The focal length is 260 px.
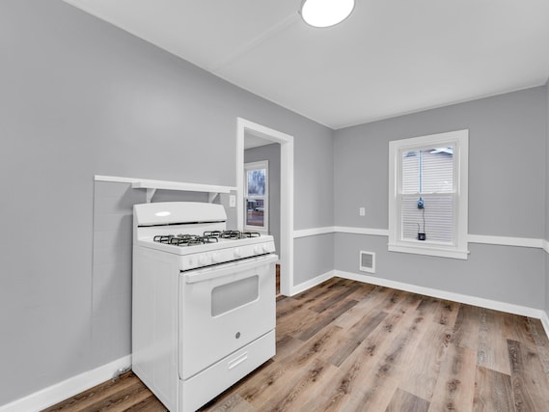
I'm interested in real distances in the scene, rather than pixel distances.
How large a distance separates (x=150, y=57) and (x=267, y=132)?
143cm

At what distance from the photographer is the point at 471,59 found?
89.7 inches

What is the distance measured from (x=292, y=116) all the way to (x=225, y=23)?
177 cm

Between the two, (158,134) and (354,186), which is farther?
(354,186)

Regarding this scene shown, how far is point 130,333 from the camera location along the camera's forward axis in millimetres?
1896

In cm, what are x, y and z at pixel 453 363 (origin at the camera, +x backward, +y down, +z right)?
(-203, 121, 138)

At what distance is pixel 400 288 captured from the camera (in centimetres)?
367

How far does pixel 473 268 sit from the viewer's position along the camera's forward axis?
3.15 metres

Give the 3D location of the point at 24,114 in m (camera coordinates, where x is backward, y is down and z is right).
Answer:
(-1.46, -0.53, -1.43)

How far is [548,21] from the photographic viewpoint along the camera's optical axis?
1.82m

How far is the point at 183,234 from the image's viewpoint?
194cm

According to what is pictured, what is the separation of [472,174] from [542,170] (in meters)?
0.58

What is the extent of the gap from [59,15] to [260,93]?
181 centimetres

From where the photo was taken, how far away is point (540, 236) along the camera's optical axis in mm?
2771

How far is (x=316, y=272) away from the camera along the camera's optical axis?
3926 mm

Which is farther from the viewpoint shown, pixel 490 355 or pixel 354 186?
pixel 354 186

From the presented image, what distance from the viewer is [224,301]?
65.9 inches

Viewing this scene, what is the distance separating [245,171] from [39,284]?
14.7 feet

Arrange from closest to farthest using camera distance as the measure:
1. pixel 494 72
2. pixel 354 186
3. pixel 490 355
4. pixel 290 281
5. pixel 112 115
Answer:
pixel 112 115 → pixel 490 355 → pixel 494 72 → pixel 290 281 → pixel 354 186

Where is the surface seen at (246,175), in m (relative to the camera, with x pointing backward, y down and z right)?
(-5.77, -0.69, -0.63)

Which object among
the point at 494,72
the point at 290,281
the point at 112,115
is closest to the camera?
the point at 112,115

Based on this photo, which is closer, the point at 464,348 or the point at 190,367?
the point at 190,367

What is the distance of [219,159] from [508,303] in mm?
3526
